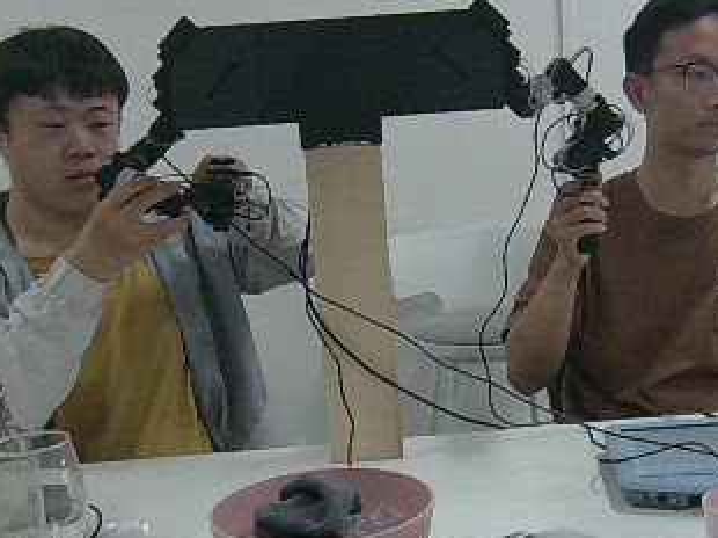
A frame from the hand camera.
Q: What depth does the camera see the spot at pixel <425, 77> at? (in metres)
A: ~1.30 m
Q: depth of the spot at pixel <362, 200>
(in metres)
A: ~1.32 m
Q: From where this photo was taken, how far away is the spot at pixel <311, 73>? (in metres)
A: ~1.30 m
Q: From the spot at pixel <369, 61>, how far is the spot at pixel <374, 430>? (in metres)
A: ~0.45 m
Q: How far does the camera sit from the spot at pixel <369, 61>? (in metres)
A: ~1.29 m
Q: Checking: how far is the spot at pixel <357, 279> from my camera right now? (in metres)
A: ~1.33 m
